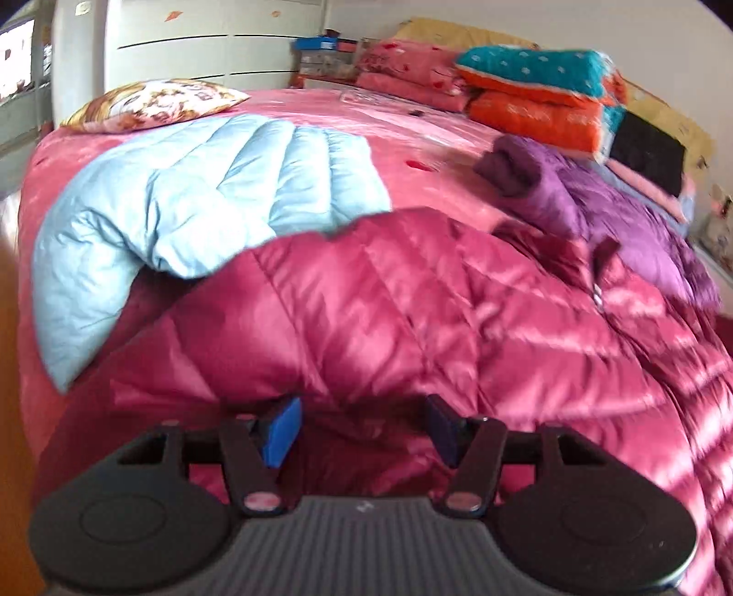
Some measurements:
If I'm looking through this camera, how far away is pixel (353,428)?
(A) 14.0 centimetres (B) 20.0 centimetres (C) 6.8 centimetres (D) 9.8 centimetres
=> (A)
If I'm looking through this camera, how far away is pixel (161,281)?
(A) 17.7 centimetres (B) 26.9 centimetres (C) 11.6 centimetres
=> (A)
If I'm looking through this camera, how far away is pixel (248,161)?
(A) 53.8 centimetres (B) 23.1 centimetres (C) 15.2 centimetres (D) 35.3 centimetres
=> (B)
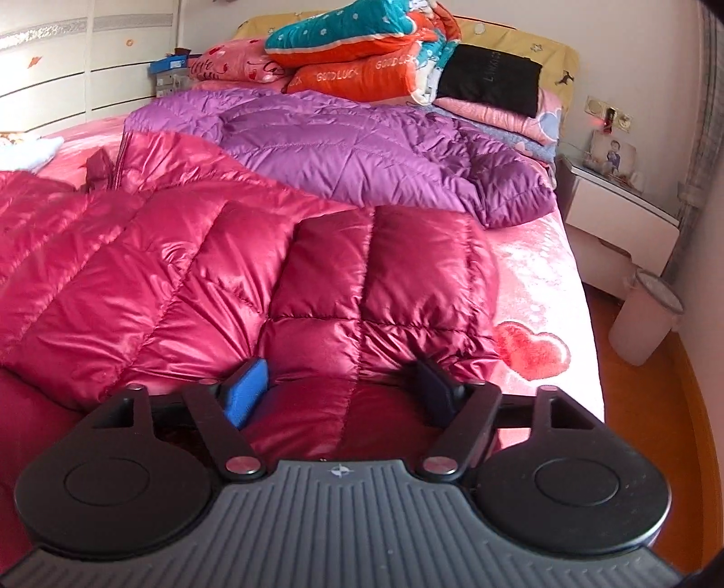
If I'm looking through this camera, how far away is pixel (168,139)?
(A) 6.1 centimetres (B) 11.0 centimetres (C) 19.9 centimetres
=> (C)
If I'm looking through this camera, how far away is pixel (553,141)?
(A) 191.4 centimetres (B) 416.8 centimetres (C) 87.9 centimetres
=> (C)
If I'm looking through this camera, how far away is pixel (440,294)?
(A) 14.1 centimetres (B) 4.6 centimetres (C) 8.1 centimetres (D) 24.6 centimetres
=> (A)
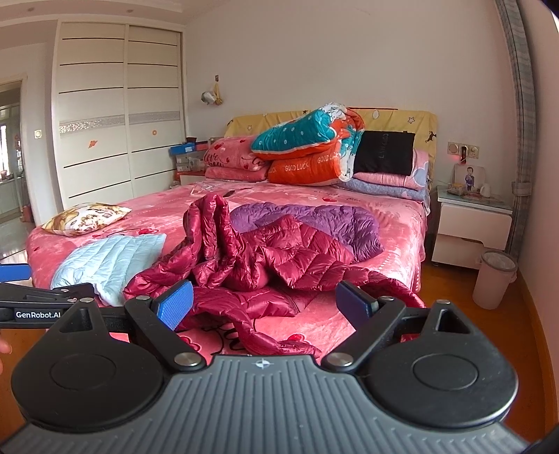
If I'm looking through this camera, how far away is pixel (102,152)?
(A) 111.5 centimetres (B) 411.3 centimetres (C) 214.1 centimetres
=> (C)
If I'm looking through this camera, how far away is pixel (420,294)?
(A) 439.9 centimetres (B) 284.4 centimetres (C) 118.9 centimetres (D) 183.9 centimetres
=> (C)
If I'm looking through this camera, how far away is pixel (97,37)?
(A) 303.2 centimetres (B) 50.5 centimetres (C) 91.8 centimetres (D) 166.8 centimetres
=> (D)
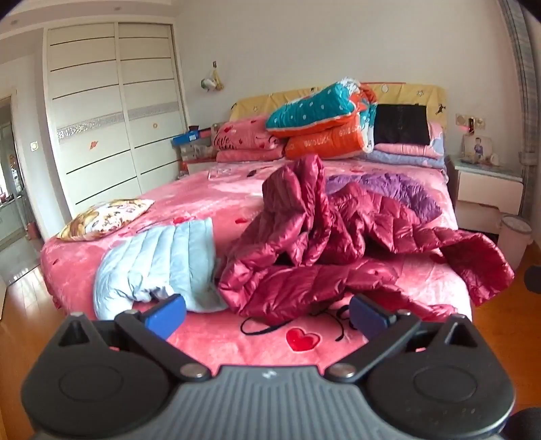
If I'm looking through this camera, how far away is pixel (436,107)?
(A) 130.7 centimetres (B) 393.3 centimetres (C) 226.7 centimetres
=> (A)
If I'm looking through this camera, how far away is pixel (77,194)?
(A) 391.3 centimetres (B) 83.6 centimetres (C) 180.8 centimetres (D) 38.6 centimetres
=> (C)
If I'm looking through this camera, how far away is pixel (199,69)?
(A) 1068.6 centimetres (B) 229.6 centimetres (C) 495.3 centimetres
=> (B)
